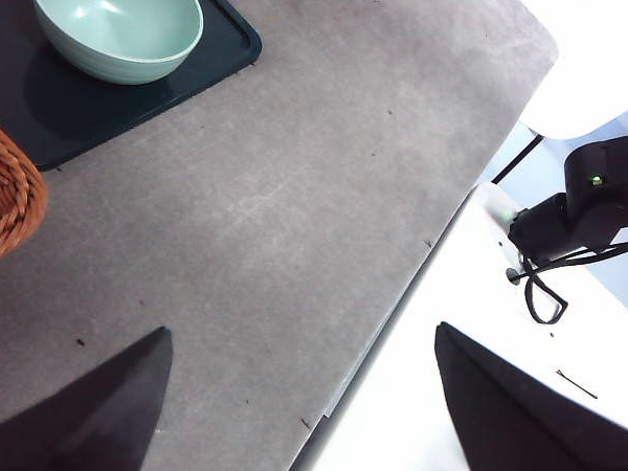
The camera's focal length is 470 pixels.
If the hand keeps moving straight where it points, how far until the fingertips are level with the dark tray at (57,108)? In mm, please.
252
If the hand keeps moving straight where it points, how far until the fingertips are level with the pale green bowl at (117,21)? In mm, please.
337
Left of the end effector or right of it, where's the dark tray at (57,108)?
left
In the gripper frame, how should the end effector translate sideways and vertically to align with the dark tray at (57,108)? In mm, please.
182 to the left, 28 up
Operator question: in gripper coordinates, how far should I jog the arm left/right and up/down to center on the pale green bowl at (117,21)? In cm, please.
16.1 to the left, 9.0 up
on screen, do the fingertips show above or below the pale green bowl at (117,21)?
below
